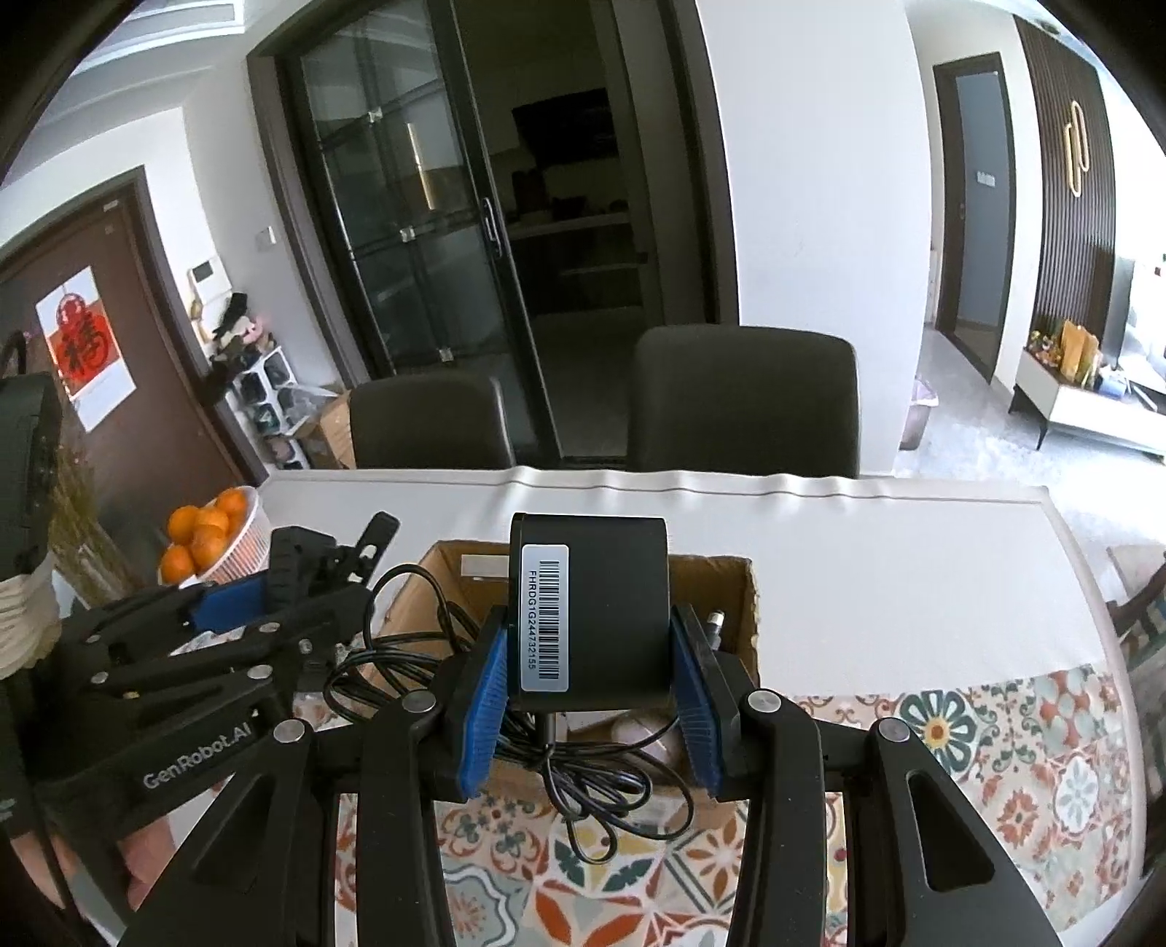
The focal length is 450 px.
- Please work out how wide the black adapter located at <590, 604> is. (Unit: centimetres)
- around 4.1 centimetres
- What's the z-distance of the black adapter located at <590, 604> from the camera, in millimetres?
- around 112 millimetres
